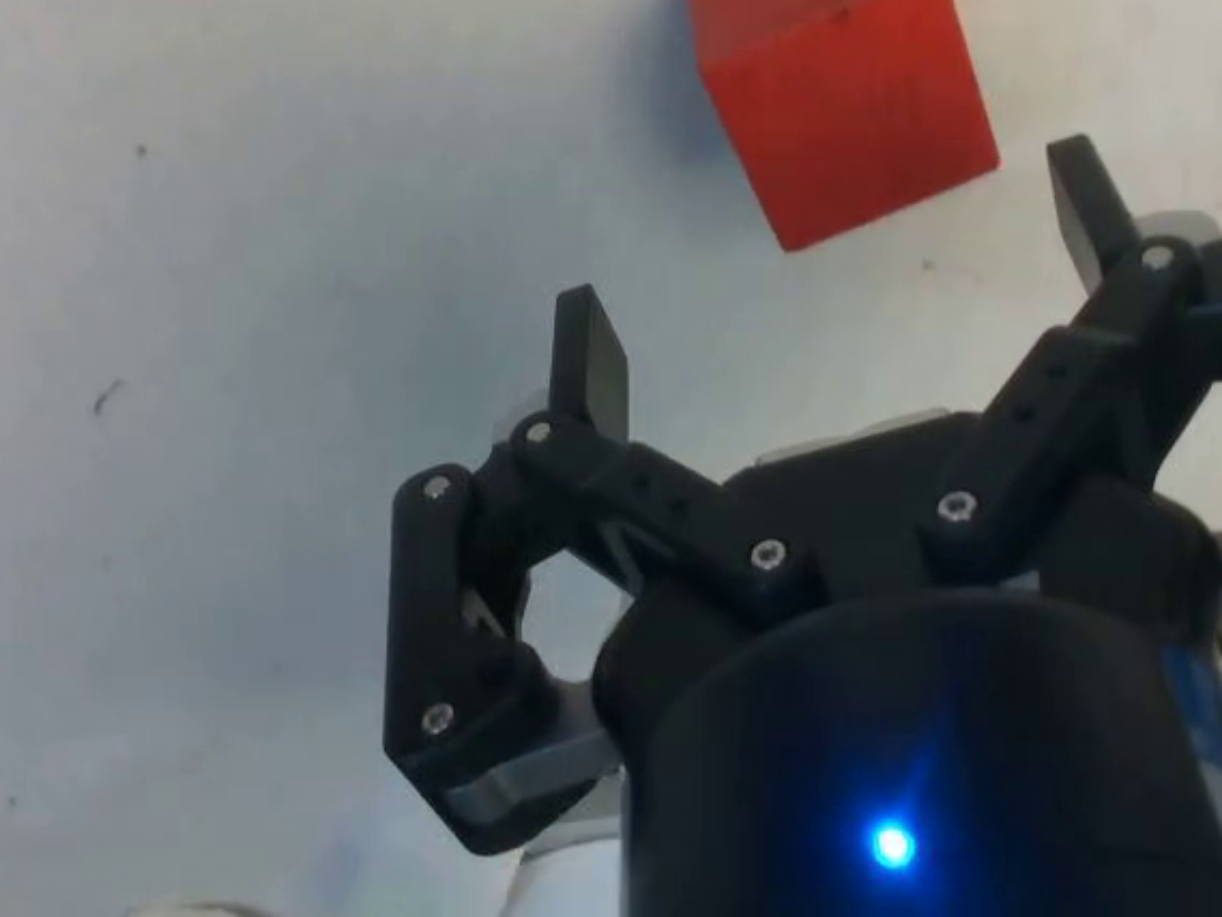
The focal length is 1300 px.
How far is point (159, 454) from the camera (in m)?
0.38
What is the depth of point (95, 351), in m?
0.35
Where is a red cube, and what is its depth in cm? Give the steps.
Pixel: (836, 63)
Endpoints: (717, 108), (953, 11)
Size in pixels = sqrt((953 - 717)**2 + (108 - 11)**2) = 255 px
Physical size ~ 4.7 cm
Depth = focal length * physical size / size in pixels = 1300 * 4.7 / 255 = 24.0 cm
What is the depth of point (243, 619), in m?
0.43
